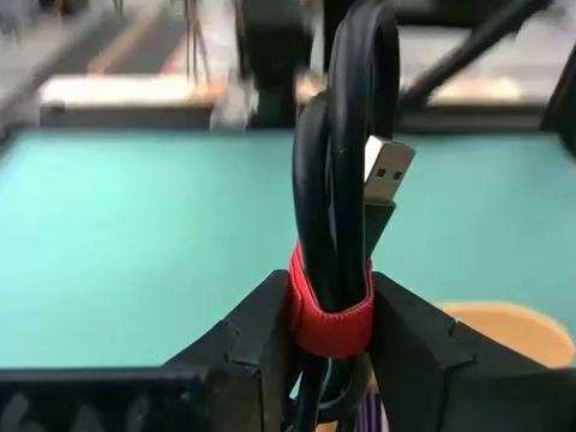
Input: Report the depth value at point (307,187).
Output: ~83 mm.
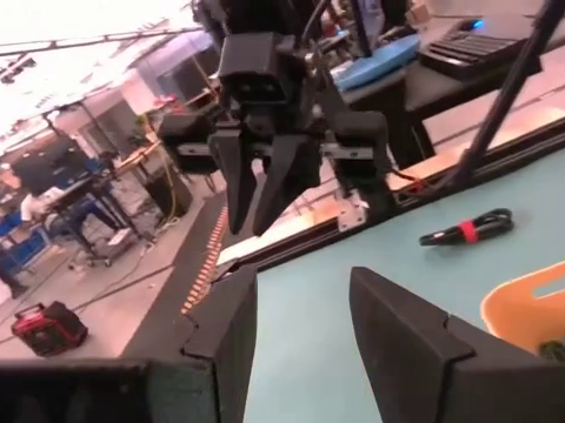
Input: Report the depth value at point (562,317).
Output: ~393 mm.
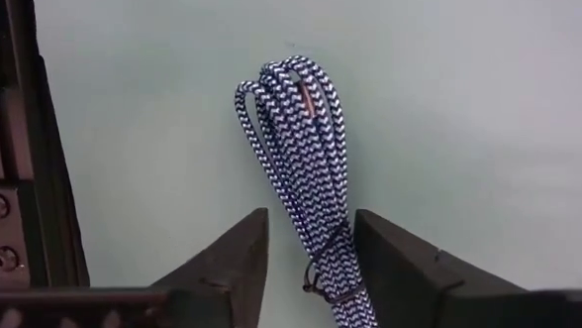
Input: Report the depth value at point (48,182).
Output: ~120 mm.
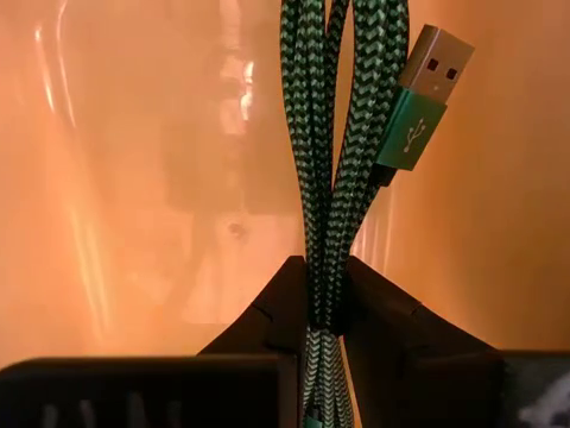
Input: Report the depth value at the plug @ (424,90).
Output: ~78 mm.
